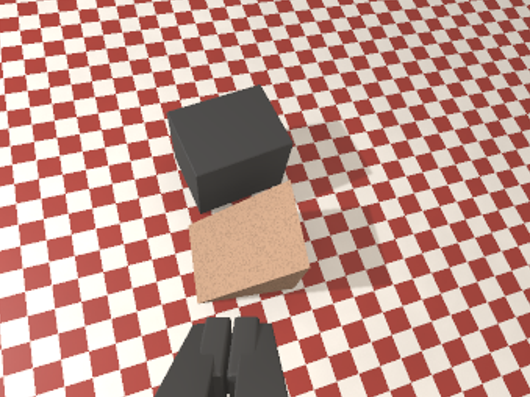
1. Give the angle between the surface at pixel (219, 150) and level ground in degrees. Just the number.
0
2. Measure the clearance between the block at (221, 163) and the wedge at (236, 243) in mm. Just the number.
8
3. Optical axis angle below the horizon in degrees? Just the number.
64
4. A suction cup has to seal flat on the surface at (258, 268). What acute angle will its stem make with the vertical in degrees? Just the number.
39
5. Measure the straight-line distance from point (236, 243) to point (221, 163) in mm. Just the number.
59
